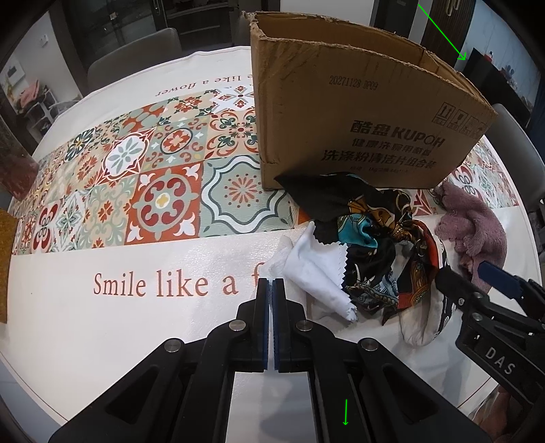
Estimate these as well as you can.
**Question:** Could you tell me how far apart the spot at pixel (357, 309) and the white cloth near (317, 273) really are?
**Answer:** around 6.8 centimeters

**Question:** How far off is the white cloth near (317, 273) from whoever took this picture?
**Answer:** around 14.2 centimeters

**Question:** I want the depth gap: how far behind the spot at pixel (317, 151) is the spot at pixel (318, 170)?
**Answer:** around 2.4 centimeters

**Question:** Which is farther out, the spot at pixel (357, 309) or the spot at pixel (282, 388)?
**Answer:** the spot at pixel (357, 309)

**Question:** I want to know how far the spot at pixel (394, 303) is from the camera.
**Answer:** around 13.4 centimeters

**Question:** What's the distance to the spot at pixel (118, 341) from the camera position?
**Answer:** around 15.2 centimeters

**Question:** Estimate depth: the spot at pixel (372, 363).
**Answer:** around 5.5 centimeters

